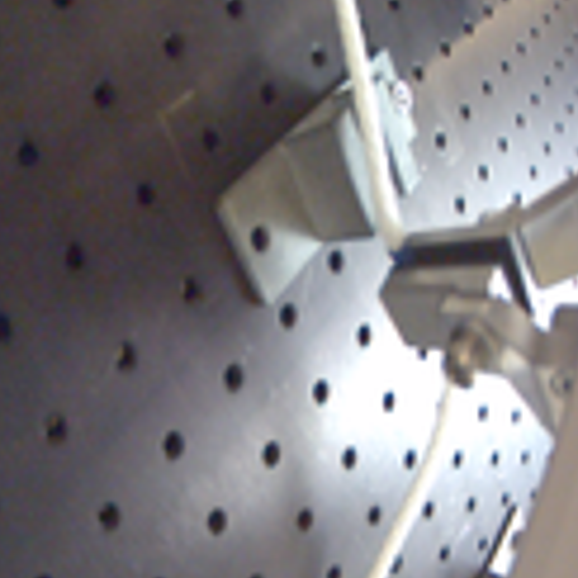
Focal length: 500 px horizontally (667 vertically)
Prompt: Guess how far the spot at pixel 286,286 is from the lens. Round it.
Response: approx. 0.16m

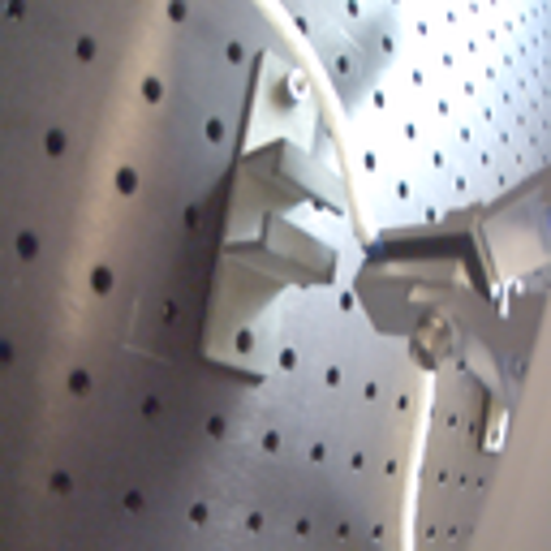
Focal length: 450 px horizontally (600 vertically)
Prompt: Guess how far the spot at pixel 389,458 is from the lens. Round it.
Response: approx. 0.21m

